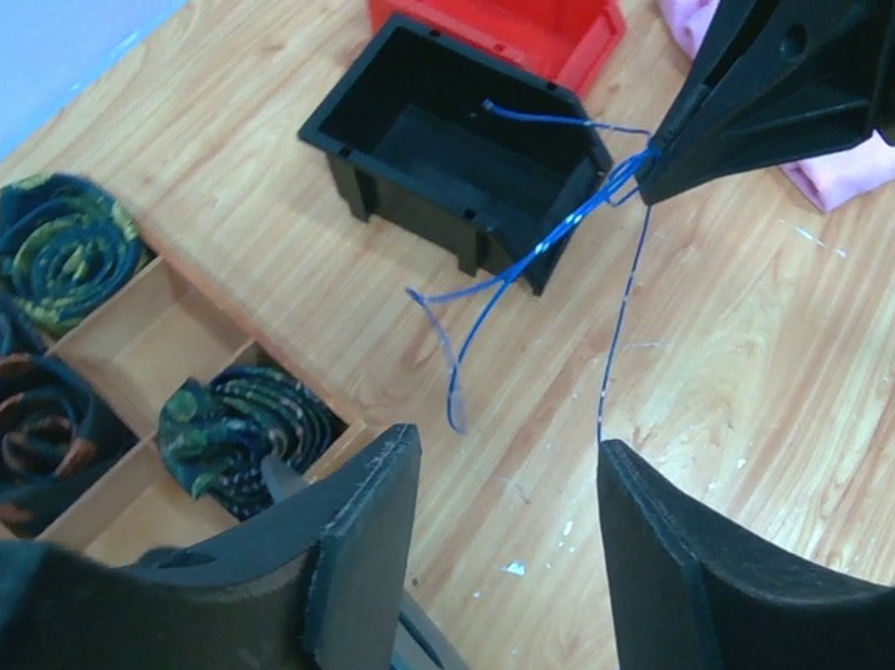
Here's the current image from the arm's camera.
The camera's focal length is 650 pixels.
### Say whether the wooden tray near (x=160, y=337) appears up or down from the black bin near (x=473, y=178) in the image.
Down

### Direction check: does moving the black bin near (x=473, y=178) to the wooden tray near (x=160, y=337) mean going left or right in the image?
Left

